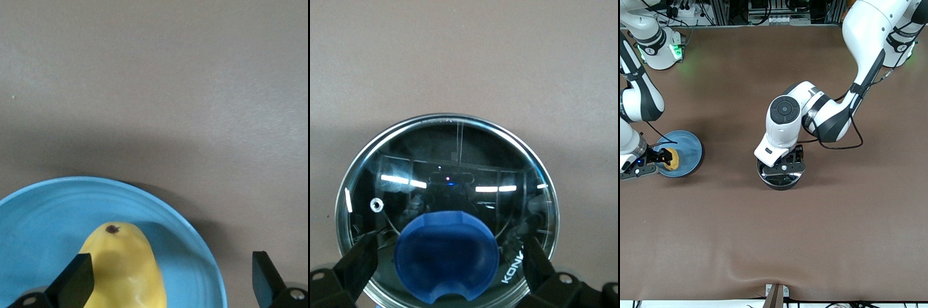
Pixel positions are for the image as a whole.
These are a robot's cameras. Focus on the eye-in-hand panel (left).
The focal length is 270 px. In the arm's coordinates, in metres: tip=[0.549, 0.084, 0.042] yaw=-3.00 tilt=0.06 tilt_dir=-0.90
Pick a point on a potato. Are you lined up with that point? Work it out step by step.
Potato: pixel (125, 280)
Where the gripper would land: (177, 248)
Error right in the image ≈ -0.025 m
Error up in the image ≈ 0.000 m
Image right, in the arm's axes = (cos(yaw), sin(yaw)) = (cos(-3.00), sin(-3.00)) = (-0.990, -0.141)
Image up, in the arm's axes = (-sin(yaw), cos(yaw)) = (0.141, -0.990)
Move = error right × image right + error up × image up = -0.025 × (-0.990, -0.141) + 0.000 × (0.141, -0.990) = (0.025, 0.004) m
New position = tip + move = (0.549, 0.084) + (0.025, 0.004) = (0.574, 0.088) m
Distance to move = √(0.025² + 0.004²) = 0.025 m
Lined up (within 0.02 m)? 0.025 ≥ 0.02, so no
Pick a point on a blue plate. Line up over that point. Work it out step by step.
Blue plate: pixel (28, 217)
Where the gripper would land: (177, 248)
Error right in the image ≈ -0.108 m
Error up in the image ≈ 0.023 m
Image right, in the arm's axes = (cos(yaw), sin(yaw)) = (cos(-3.00), sin(-3.00)) = (-0.990, -0.141)
Image up, in the arm's axes = (-sin(yaw), cos(yaw)) = (0.141, -0.990)
Move = error right × image right + error up × image up = -0.108 × (-0.990, -0.141) + 0.023 × (0.141, -0.990) = (0.110, -0.008) m
New position = tip + move = (0.549, 0.084) + (0.110, -0.008) = (0.659, 0.076) m
Distance to move = √(0.110² + (-0.008)²) = 0.110 m
Already lined up (within 0.02 m)? 0.110 ≥ 0.02, so no
